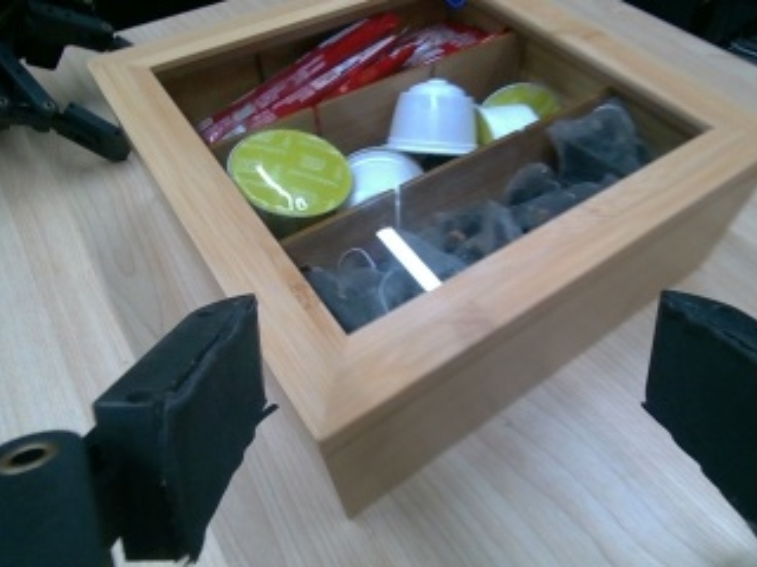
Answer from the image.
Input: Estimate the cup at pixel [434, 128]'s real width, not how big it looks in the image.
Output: approximately 40 millimeters
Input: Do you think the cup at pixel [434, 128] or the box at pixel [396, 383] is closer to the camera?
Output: the box
